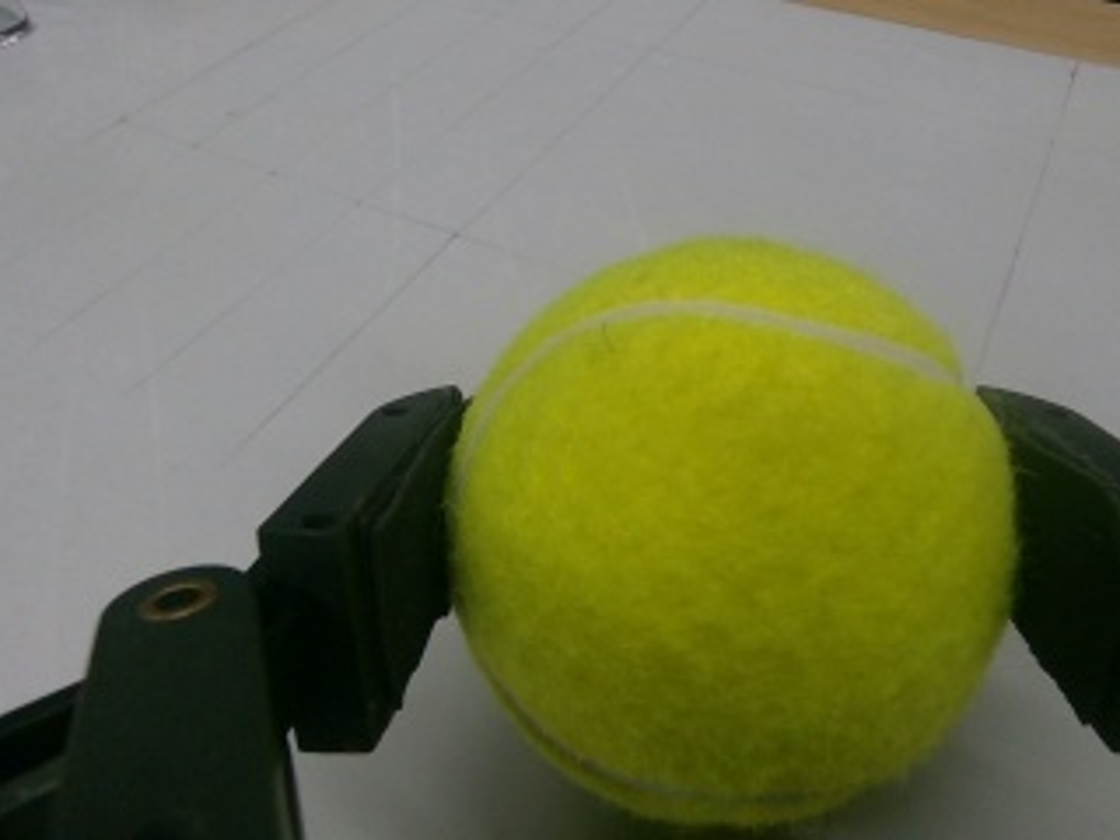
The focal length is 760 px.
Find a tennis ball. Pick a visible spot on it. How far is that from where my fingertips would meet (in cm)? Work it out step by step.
Where the fingertips would meet: pixel (713, 464), depth ≈ 11.2 cm
Tennis ball: pixel (733, 530), depth ≈ 5.5 cm
Forward = object depth - fingertip depth = 5.5 - 11.2 = -5.7 cm
Right of the fingertips ≈ -0.3 cm
Down from the fingertips ≈ 0.1 cm
Distance = √(forward² + right² + down²) = √((-5.7)² + (-0.3)² + 0.1²) = 5.7 cm
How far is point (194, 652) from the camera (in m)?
0.057
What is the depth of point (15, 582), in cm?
12.5
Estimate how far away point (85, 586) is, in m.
0.124
